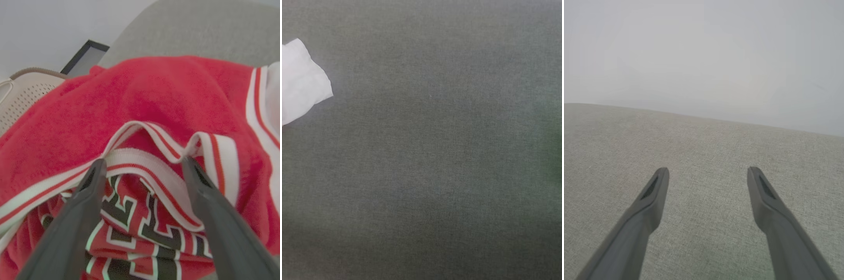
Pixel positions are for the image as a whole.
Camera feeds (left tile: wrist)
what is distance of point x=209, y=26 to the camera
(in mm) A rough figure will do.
233 millimeters
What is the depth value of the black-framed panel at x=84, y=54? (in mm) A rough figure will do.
785 millimeters
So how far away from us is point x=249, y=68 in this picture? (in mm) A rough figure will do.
148 millimeters
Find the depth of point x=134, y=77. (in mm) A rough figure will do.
135 millimeters
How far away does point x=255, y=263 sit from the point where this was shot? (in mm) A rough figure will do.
52 millimeters
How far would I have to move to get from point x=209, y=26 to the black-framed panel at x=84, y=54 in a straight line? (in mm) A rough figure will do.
666 millimeters
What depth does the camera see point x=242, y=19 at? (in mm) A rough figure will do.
233 millimeters
